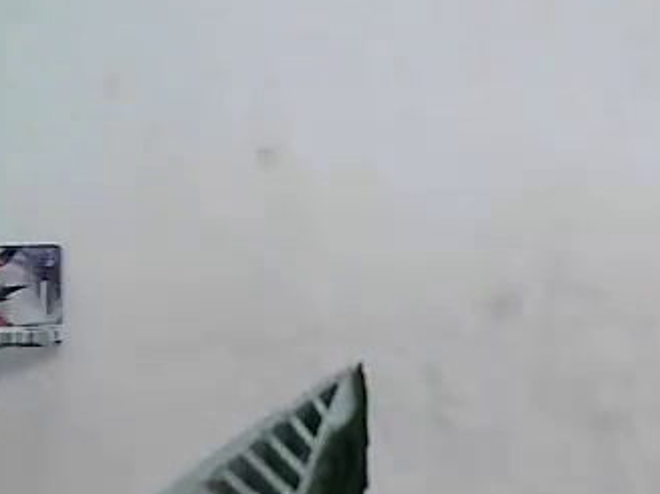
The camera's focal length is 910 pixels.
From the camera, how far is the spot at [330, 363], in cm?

36.3 centimetres

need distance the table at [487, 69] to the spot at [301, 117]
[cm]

8.8 centimetres

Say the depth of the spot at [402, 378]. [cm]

35.2 centimetres

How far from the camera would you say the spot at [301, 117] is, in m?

0.422 metres

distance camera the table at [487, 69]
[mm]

402 millimetres

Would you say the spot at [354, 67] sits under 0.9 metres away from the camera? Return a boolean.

true

